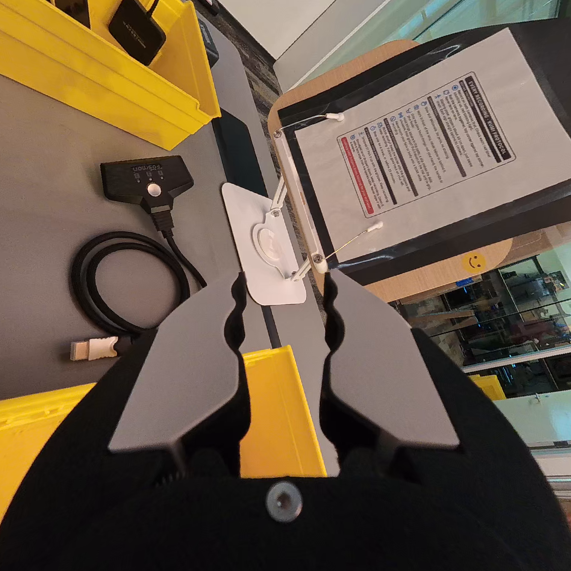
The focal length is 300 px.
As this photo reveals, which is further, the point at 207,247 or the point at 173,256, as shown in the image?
the point at 207,247

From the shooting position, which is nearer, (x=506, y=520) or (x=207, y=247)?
(x=506, y=520)

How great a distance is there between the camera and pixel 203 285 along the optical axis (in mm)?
399

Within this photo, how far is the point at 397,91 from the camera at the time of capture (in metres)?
0.405

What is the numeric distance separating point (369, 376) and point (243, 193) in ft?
1.737

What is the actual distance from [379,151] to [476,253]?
178 mm

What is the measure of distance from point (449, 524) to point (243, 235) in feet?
1.621

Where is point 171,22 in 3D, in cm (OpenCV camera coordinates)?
(-17.2, -39.6, 46.5)

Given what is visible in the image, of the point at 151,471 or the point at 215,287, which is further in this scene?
the point at 215,287

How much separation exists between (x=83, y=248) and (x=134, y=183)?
0.095 m

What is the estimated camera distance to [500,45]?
368mm

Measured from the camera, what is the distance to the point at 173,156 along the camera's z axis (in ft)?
1.211

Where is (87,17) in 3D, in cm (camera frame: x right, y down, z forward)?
(-20.8, -28.0, 32.4)

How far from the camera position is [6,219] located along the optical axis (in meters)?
0.265

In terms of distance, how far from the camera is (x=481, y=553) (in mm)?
44

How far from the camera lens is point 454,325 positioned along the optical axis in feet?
11.654

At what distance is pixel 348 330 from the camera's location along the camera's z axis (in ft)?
0.304
